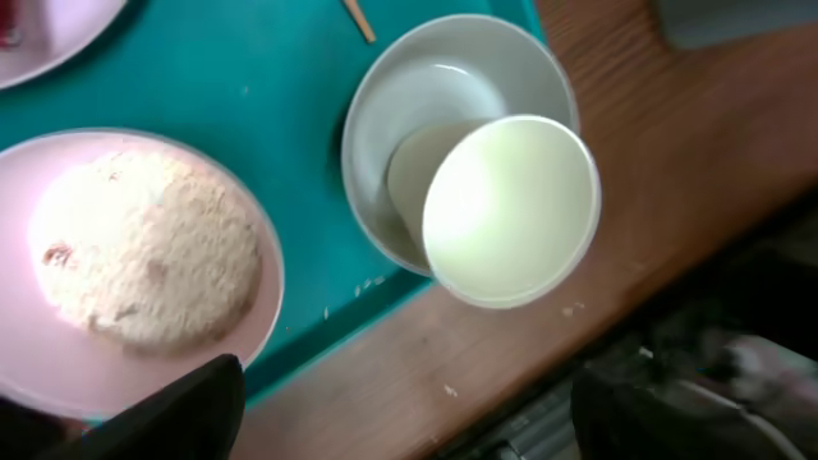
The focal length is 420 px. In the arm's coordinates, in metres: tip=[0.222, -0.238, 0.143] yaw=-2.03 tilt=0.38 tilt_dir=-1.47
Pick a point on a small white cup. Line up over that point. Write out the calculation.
Small white cup: pixel (513, 210)
Where the gripper would land: (323, 228)
Offset right in the picture ≈ 0.065 m
Offset up in the picture ≈ 0.023 m
Picture right, in the arm's axes = (cos(yaw), sin(yaw)) = (cos(-2.03), sin(-2.03)) = (-0.443, -0.896)
Picture up, in the arm's axes = (-sin(yaw), cos(yaw)) = (0.896, -0.443)
Move = offset right · picture right + offset up · picture up = 0.065 · (-0.443, -0.896) + 0.023 · (0.896, -0.443) = (-0.008, -0.068) m
Goal = tip + move = (0.222, -0.238) + (-0.008, -0.068) = (0.214, -0.306) m
Length of the move = √((-0.008)² + (-0.068)²) = 0.068 m
Lined up to begin with (within 0.02 m)? 0.068 ≥ 0.02, so no
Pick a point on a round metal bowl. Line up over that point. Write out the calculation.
Round metal bowl: pixel (382, 115)
Where the gripper would land: (323, 228)
Offset right in the picture ≈ 0.030 m
Offset up in the picture ≈ 0.059 m
Picture right, in the arm's axes = (cos(yaw), sin(yaw)) = (cos(-2.03), sin(-2.03)) = (-0.443, -0.896)
Picture up, in the arm's axes = (-sin(yaw), cos(yaw)) = (0.896, -0.443)
Move = offset right · picture right + offset up · picture up = 0.030 · (-0.443, -0.896) + 0.059 · (0.896, -0.443) = (0.040, -0.053) m
Goal = tip + move = (0.222, -0.238) + (0.040, -0.053) = (0.262, -0.291) m
Length of the move = √(0.040² + (-0.053)²) = 0.066 m
Lined up to begin with (within 0.02 m)? 0.066 ≥ 0.02, so no
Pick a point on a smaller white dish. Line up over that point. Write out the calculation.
Smaller white dish: pixel (54, 352)
Where the gripper would land: (323, 228)
Offset right in the picture ≈ -0.123 m
Offset up in the picture ≈ -0.044 m
Picture right, in the arm's axes = (cos(yaw), sin(yaw)) = (cos(-2.03), sin(-2.03)) = (-0.443, -0.896)
Picture up, in the arm's axes = (-sin(yaw), cos(yaw)) = (0.896, -0.443)
Move = offset right · picture right + offset up · picture up = -0.123 · (-0.443, -0.896) + (-0.044) · (0.896, -0.443) = (0.015, 0.130) m
Goal = tip + move = (0.222, -0.238) + (0.015, 0.130) = (0.237, -0.108) m
Length of the move = √(0.015² + 0.130²) = 0.131 m
Lined up to begin with (within 0.02 m)? 0.131 ≥ 0.02, so no
